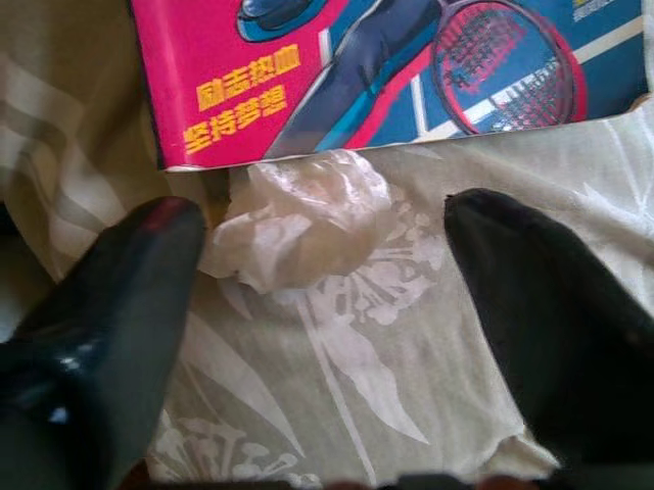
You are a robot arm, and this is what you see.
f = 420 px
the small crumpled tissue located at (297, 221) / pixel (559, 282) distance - 61 mm.
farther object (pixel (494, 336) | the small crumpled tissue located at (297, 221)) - The small crumpled tissue located at (297, 221).
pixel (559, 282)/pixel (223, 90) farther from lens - Pixel (223, 90).
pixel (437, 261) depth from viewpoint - 124 mm.
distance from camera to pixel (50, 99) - 109 mm.
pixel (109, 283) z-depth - 62 mm.
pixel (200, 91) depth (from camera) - 94 mm.
